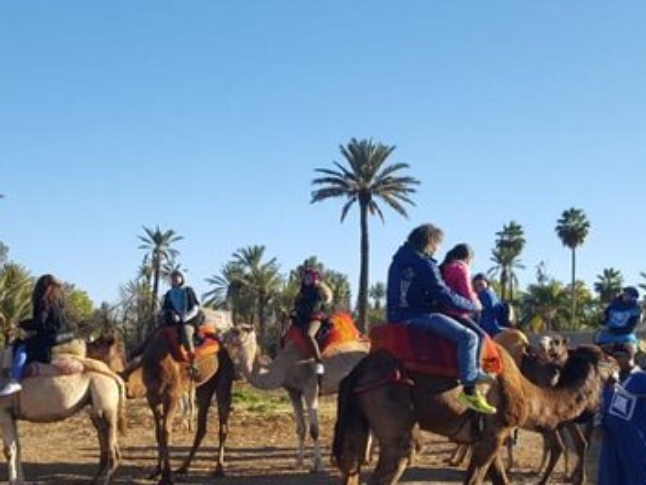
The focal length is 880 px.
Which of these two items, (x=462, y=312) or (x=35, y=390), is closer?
(x=462, y=312)

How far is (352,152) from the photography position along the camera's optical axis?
52.7 m

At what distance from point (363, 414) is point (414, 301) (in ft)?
3.38

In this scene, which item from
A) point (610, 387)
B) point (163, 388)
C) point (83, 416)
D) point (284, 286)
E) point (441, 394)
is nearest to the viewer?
point (441, 394)

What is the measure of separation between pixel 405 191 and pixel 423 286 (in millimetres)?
45955

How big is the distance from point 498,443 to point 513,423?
0.71 feet

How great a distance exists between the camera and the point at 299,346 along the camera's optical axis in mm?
12976

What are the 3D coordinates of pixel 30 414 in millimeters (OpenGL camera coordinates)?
(-3396, -1995, -9866)

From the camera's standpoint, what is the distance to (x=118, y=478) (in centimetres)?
1152

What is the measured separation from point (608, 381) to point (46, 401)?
599 cm

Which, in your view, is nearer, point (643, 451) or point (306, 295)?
point (643, 451)

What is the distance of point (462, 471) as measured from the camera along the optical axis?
490 inches

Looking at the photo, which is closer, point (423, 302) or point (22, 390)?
point (423, 302)

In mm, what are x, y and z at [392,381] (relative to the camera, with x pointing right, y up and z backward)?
(557, -1128, -7190)

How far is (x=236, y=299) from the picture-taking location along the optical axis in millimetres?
67861

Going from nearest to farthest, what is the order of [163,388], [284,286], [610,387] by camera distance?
[610,387]
[163,388]
[284,286]

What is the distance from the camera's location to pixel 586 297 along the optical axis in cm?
7354

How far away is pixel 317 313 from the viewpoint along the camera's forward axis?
514 inches

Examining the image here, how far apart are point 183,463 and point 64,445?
393 centimetres

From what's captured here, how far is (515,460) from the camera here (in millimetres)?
13841

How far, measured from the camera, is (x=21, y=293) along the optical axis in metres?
50.8

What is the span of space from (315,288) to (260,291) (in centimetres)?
5349

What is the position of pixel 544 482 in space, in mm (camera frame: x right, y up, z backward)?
(2756, -3011, -11259)
